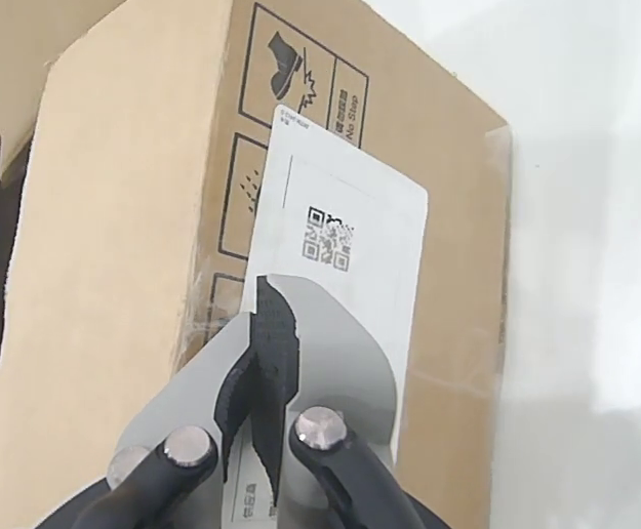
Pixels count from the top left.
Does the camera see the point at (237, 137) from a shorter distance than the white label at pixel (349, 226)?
yes
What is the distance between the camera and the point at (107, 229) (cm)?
approximately 14.4 centimeters
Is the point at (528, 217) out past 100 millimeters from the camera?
yes
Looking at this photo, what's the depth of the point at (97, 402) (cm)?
approximately 12.8 centimeters
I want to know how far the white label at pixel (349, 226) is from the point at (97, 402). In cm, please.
approximately 8.9 centimeters
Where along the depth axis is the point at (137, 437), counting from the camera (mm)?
approximately 84 millimeters
